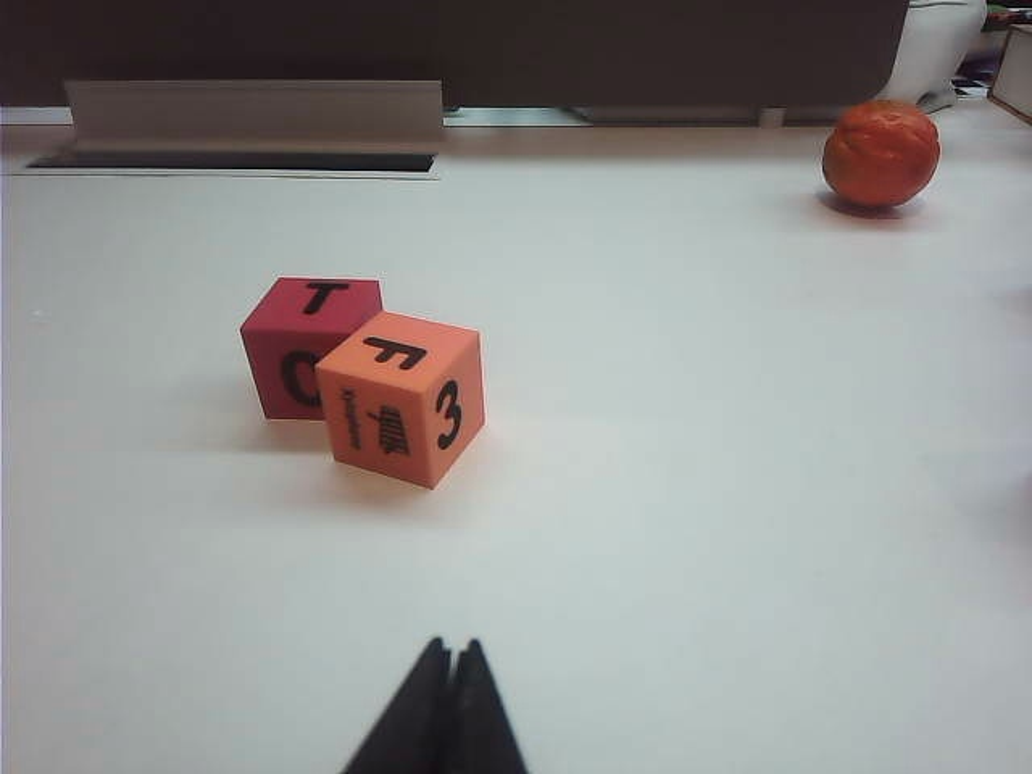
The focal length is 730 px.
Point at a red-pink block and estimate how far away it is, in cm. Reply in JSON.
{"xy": [299, 342], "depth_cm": 32.7}
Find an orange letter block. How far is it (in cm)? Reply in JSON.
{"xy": [402, 399], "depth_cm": 28.9}
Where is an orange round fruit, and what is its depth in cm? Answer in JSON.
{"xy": [881, 153], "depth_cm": 50.6}
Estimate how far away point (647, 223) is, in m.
0.54
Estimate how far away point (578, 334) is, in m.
0.41
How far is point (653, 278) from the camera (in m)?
0.47
